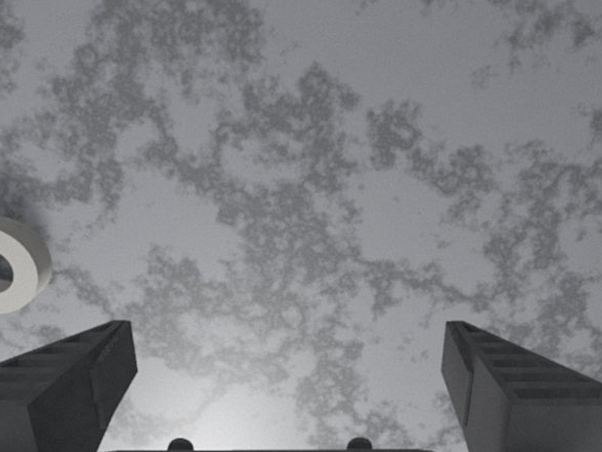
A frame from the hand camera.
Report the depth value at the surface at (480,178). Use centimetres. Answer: 31.6 cm
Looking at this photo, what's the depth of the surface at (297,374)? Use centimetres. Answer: 37.1 cm
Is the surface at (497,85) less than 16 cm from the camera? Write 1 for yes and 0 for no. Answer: 0
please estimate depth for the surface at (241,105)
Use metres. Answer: 0.305 m
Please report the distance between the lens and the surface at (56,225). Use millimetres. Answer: 335 mm
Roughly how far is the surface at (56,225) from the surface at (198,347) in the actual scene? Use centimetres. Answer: 12.6 cm
